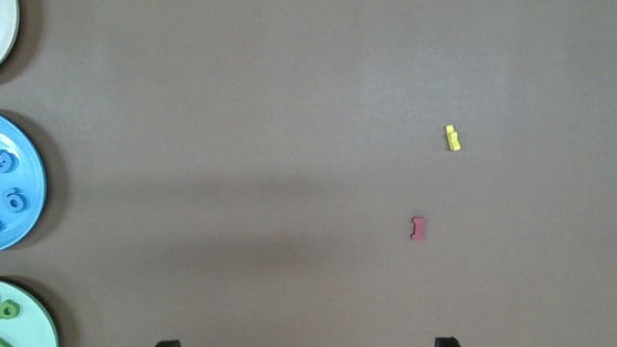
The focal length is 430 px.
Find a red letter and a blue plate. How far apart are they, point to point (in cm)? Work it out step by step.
Red letter: at (418, 228), depth ≈ 59.2 cm
Blue plate: at (34, 189), depth ≈ 58.3 cm
Offset in the image plane ≈ 53.0 cm
Depth offset = 59.2 − 58.3 = 0.9 cm
Straight-line distance = √(offset in the image plane² + depth offset²) = √(53.0² + 0.9²) = 53.0 cm
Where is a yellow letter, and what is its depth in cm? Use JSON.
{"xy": [454, 138], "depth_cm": 56.5}
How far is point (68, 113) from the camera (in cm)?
58.1
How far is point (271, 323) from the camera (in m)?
0.616
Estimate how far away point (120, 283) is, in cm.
61.2
